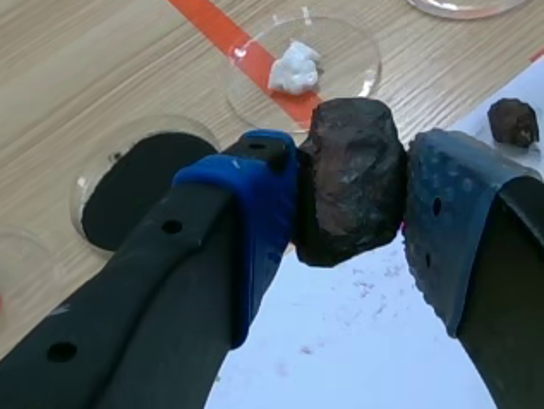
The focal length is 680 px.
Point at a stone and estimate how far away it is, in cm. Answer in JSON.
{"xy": [350, 201], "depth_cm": 12.3}
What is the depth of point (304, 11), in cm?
42.8
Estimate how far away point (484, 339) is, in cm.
11.1
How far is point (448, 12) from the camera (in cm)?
39.6
